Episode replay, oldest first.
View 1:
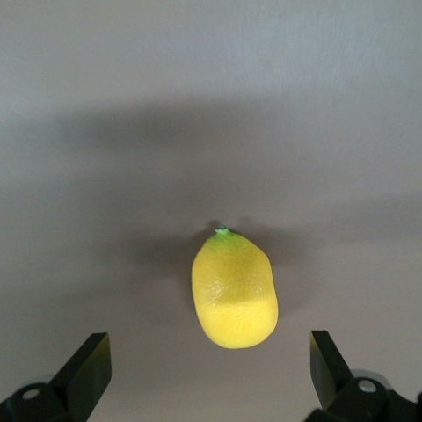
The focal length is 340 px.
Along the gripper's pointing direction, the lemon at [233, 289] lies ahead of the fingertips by 0.052m.
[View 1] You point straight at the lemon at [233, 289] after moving 0.011m right and 0.005m up.
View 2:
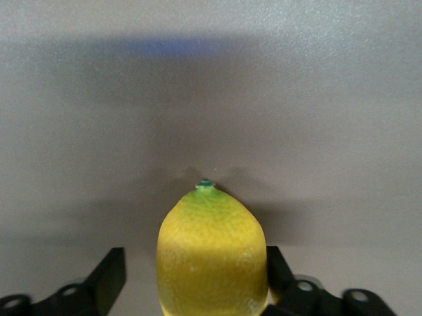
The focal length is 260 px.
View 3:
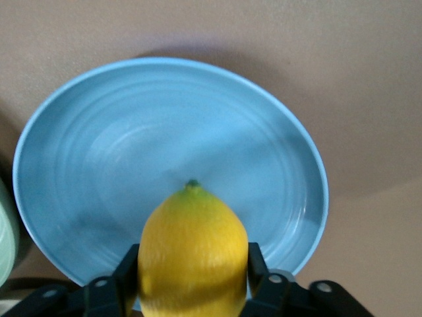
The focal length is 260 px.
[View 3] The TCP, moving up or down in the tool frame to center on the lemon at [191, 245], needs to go 0.028m up.
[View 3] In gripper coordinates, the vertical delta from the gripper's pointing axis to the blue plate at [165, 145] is 0.068m up.
